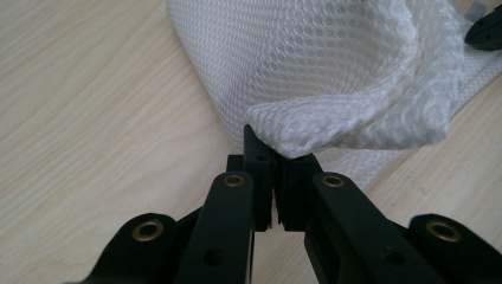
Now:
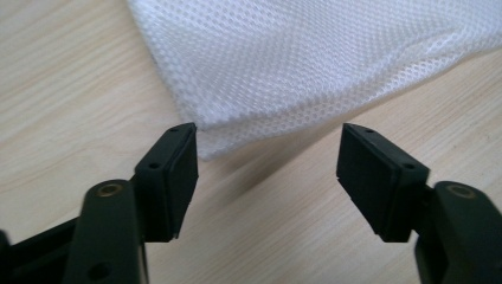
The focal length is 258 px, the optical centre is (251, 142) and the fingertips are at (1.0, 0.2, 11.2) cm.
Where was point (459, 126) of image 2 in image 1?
[394, 182]
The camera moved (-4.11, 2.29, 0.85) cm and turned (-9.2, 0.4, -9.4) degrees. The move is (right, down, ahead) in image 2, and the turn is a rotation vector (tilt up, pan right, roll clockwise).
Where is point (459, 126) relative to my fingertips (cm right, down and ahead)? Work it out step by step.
In image 1: (394, 182)
Lens distortion: small
Corrected for the turn = (394, 182) rotated by (9.2, -0.4, 9.4) degrees = (384, 162)
Disparity in x = 384 - 459 = -75 px
Pixels from centre = 384 - 251 = 133 px
Depth = (focal length * move right - pixels from centre * move ahead) / disparity = (258 * (-4.11) - 133 * 0.85) / (-75) = (-1060.38 - 113.05) / (-75) = -1173.43 / (-75) = 15.6 cm
Right of the camera ≈ 12.8 cm
Down from the camera ≈ -1.0 cm
Offset = (right, down, depth) - fingertips = (12.8, -1.0, 15.6) - (1.0, 0.2, 11.2) = (11.8, -1.2, 4.4) cm
Between the fingers? no
